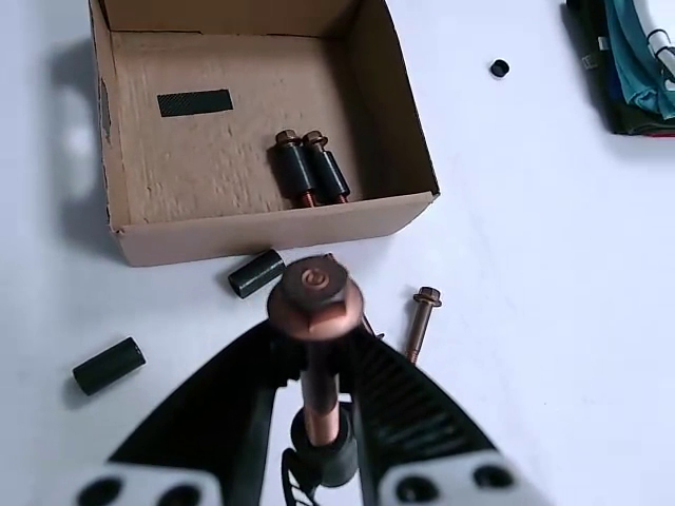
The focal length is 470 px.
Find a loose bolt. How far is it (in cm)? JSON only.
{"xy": [421, 322], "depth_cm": 32.4}
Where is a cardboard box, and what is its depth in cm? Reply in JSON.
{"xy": [265, 226], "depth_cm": 27.0}
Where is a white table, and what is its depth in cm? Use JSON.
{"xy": [548, 317], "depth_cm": 36.5}
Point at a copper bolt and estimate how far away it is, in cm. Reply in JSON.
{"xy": [313, 290], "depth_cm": 11.1}
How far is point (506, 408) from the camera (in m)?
0.331
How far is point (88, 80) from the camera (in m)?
0.327
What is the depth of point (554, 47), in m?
0.469
